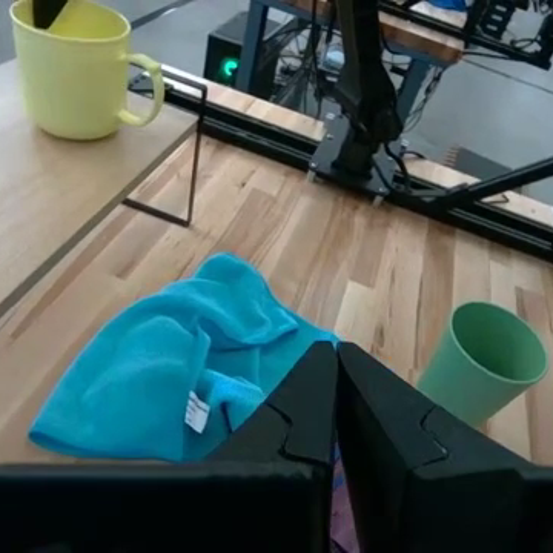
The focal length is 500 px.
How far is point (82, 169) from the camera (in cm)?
39.8
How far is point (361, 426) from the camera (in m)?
0.079
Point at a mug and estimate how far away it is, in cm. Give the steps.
Position in the image: (72, 56)
Edge pixels: (20, 76), (142, 55)
Size in pixels = sqrt((142 - 20)^2 + (76 - 55)^2) = 124 px
True size ≈ 9.5 cm
Depth = focal length * true size / size in pixels = 500 * 9.5 / 124 = 38.3 cm
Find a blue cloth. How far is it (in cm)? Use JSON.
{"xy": [209, 340], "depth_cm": 41.5}
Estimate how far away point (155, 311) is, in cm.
46.7
